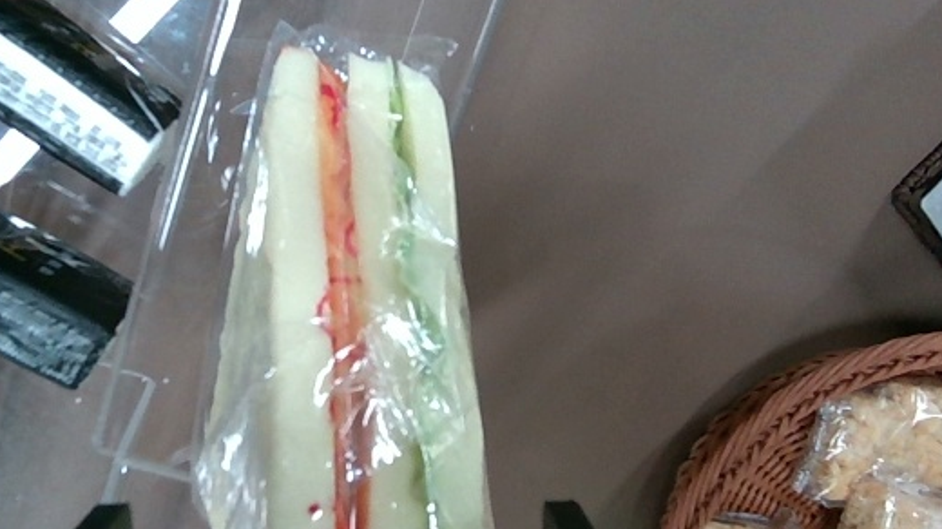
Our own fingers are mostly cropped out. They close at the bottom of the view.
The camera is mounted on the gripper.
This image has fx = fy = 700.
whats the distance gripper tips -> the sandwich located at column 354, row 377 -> Approximately 1.3 in.
